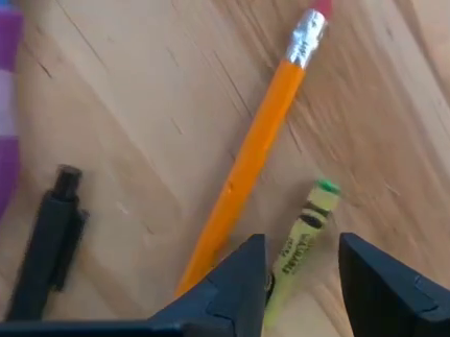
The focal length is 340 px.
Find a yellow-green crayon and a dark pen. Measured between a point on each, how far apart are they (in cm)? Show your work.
Yellow-green crayon: pixel (303, 242), depth: about 11.1 cm
Dark pen: pixel (48, 242), depth: about 10.5 cm
Gap in the image plane: about 8.1 cm
Depth gap = 11.1 - 10.5 = 0.6 cm
Total distance = sqrt(gap in the image plane^2 + depth gap^2) = sqrt(8.1^2 + 0.6^2) = 8.1 cm
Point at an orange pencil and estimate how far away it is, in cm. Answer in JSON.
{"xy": [255, 157], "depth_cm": 10.1}
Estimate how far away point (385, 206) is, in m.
0.11
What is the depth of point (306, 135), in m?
0.10
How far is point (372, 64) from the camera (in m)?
0.10
